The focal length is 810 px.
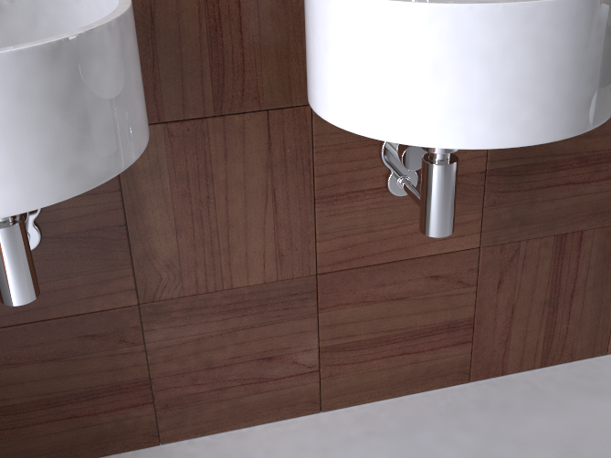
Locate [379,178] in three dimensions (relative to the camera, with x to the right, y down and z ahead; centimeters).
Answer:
(13, -9, 139)

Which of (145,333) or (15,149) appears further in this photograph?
(145,333)

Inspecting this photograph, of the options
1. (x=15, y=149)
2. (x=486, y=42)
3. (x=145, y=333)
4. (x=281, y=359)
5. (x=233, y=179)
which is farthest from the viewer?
(x=281, y=359)

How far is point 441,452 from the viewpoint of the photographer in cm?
149

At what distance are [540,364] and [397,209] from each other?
1.72ft

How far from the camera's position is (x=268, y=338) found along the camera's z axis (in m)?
1.48

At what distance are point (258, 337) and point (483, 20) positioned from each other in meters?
0.78

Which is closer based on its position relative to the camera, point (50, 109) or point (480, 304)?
point (50, 109)

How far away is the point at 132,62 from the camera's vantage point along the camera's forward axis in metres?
0.92

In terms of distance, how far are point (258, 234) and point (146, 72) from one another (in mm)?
336

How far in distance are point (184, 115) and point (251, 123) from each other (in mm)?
107

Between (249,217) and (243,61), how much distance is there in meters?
0.27

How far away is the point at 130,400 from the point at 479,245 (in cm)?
70

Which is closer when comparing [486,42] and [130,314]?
[486,42]

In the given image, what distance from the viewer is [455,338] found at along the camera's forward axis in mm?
1596

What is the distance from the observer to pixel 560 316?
5.39 feet

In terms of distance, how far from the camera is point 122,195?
1283mm

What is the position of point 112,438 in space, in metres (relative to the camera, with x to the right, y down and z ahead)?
(-0.36, 0.39, 1.49)

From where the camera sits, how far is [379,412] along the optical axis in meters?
1.59

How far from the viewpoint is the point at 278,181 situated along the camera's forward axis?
134cm

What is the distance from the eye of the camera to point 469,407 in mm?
1596

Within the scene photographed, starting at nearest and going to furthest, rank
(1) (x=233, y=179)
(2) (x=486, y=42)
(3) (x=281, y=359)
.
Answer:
(2) (x=486, y=42)
(1) (x=233, y=179)
(3) (x=281, y=359)

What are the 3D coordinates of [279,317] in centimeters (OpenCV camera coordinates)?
(-5, 16, 147)
